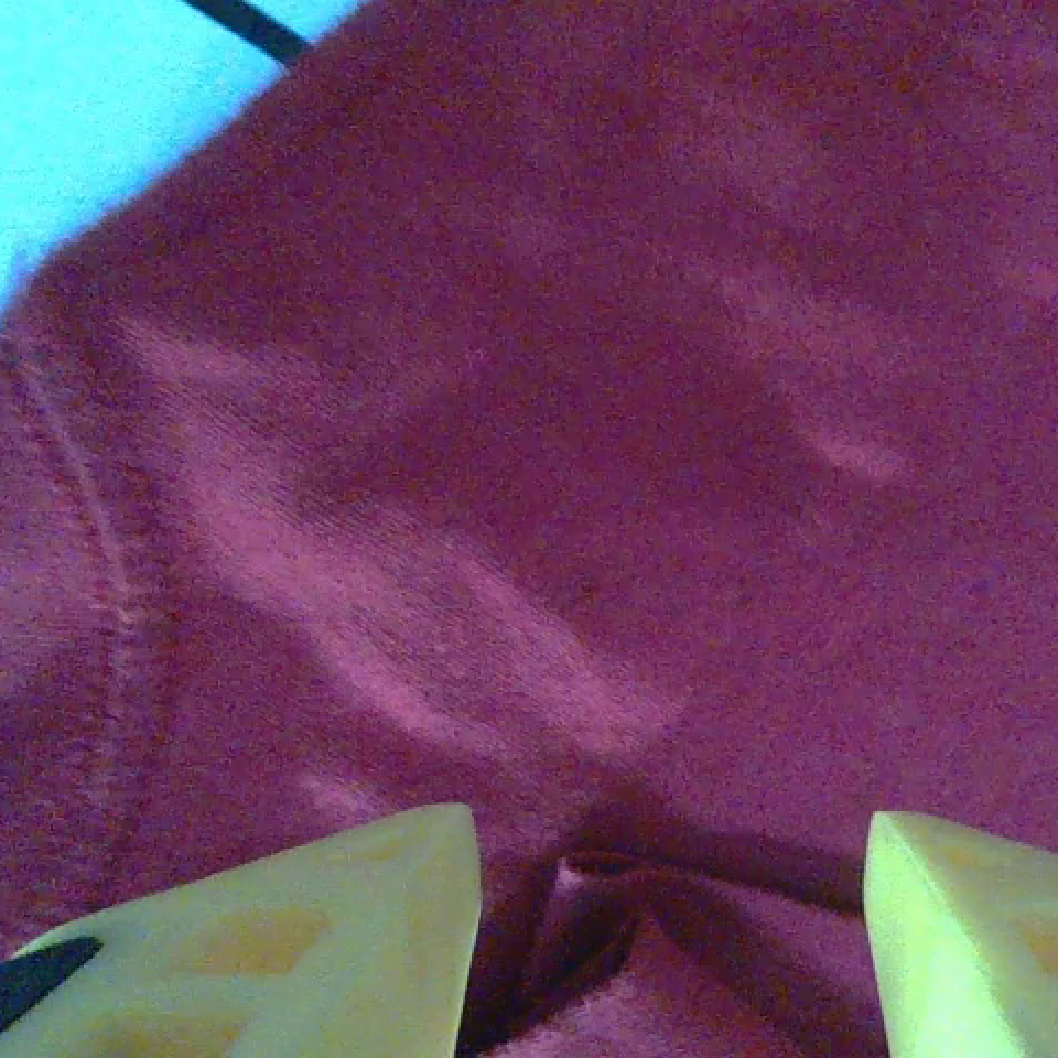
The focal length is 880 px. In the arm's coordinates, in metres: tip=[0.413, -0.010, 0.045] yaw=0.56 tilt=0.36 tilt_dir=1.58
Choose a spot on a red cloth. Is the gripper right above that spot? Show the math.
Red cloth: at (679, 439)
Spot straight below the gripper: (627, 737)
Gap right in the picture ≈ 0.008 m
Gap up in the picture ≈ 0.042 m
Picture right, in the arm's axes = (cos(yaw), sin(yaw)) = (cos(0.56), sin(0.56)) = (0.847, 0.531)
Picture up, in the arm's axes = (-sin(yaw), cos(yaw)) = (-0.531, 0.847)
Move = gap right × picture right + gap up × picture up = 0.008 × (0.847, 0.531) + 0.042 × (-0.531, 0.847) = (-0.016, 0.040) m
Target = tip + move = (0.413, -0.010) + (-0.016, 0.040) = (0.397, 0.030) m
Length of the move = √((-0.016)² + 0.040²) = 0.043 m
Lined up (within 0.02 m)? 0.043 ≥ 0.02, so no
